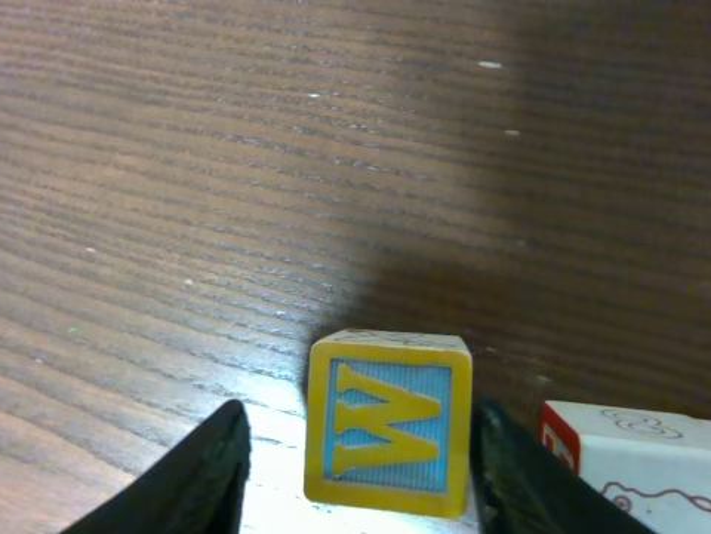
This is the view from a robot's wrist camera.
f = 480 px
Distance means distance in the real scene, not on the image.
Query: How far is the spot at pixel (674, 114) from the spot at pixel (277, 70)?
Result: approximately 9.7 centimetres
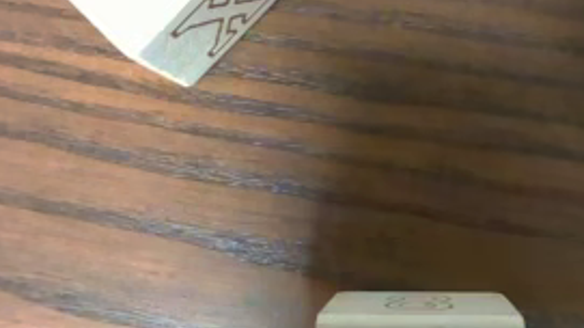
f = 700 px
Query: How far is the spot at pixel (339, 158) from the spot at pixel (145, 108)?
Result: approximately 3.9 centimetres
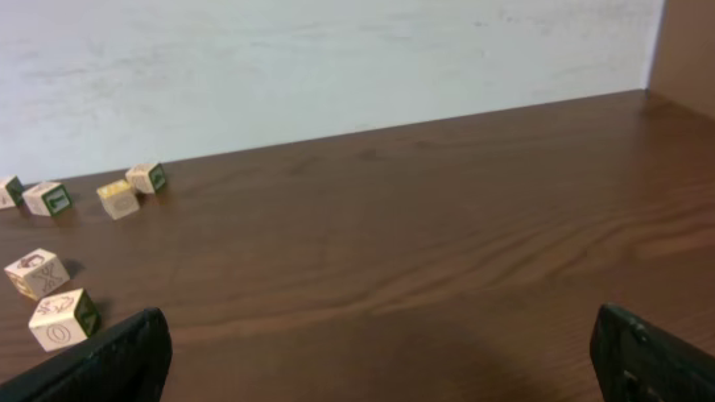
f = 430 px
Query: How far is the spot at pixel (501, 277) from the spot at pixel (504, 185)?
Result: approximately 14.8 centimetres
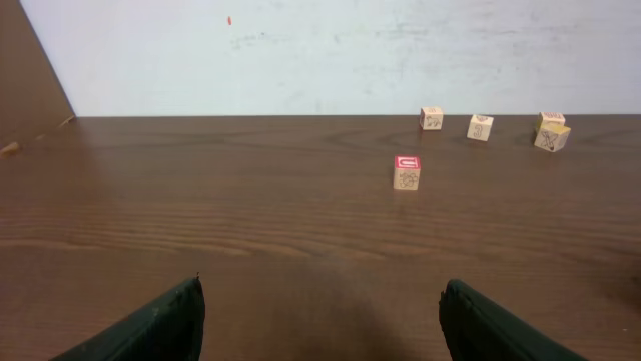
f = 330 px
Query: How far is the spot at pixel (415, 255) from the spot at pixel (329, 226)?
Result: approximately 9.5 centimetres
